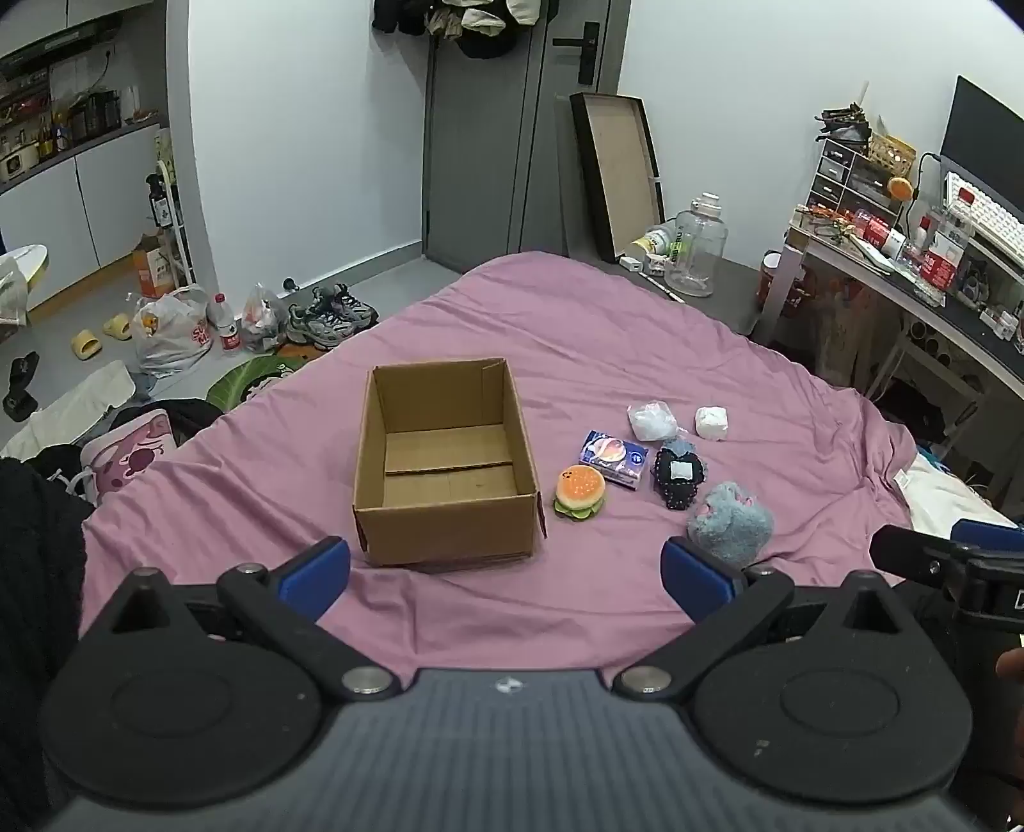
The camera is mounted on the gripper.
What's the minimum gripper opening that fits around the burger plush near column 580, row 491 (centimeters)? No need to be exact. 5 centimeters
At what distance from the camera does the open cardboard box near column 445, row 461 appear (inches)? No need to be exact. 21 inches
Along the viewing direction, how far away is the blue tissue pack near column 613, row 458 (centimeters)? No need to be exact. 51 centimeters
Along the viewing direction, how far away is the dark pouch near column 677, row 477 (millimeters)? 492 millimeters
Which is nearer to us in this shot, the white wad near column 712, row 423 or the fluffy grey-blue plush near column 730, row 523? the fluffy grey-blue plush
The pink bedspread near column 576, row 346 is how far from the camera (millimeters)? 708 millimeters
